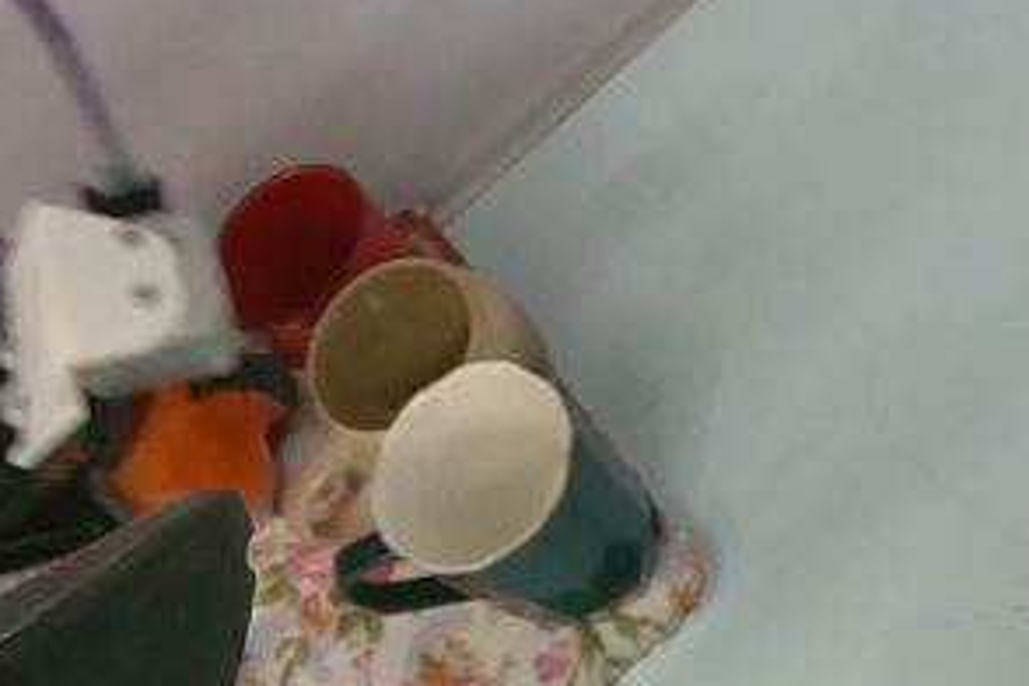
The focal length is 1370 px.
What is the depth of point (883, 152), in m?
0.64
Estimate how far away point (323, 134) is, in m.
0.73
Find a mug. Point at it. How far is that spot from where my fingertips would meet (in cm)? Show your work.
Where the fingertips would meet: at (641, 513), depth ≈ 14.9 cm
Mug: at (502, 491), depth ≈ 51.6 cm
Forward = object depth - fingertip depth = 51.6 - 14.9 = 36.7 cm
Right of the fingertips ≈ -5.5 cm
Down from the fingertips ≈ 3.3 cm
Distance = √(forward² + right² + down²) = √(36.7² + (-5.5)² + 3.3²) = 37.3 cm
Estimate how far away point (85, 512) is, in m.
0.45
